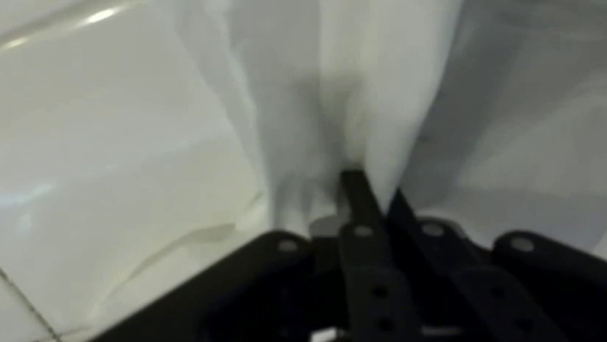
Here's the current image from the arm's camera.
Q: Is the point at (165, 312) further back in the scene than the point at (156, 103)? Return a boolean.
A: False
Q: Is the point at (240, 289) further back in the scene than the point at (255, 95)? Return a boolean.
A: False
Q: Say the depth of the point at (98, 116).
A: 0.160 m
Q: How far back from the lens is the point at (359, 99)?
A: 0.159 m
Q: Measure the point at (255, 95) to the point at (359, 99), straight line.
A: 0.031 m
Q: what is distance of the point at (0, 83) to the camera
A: 0.153 m
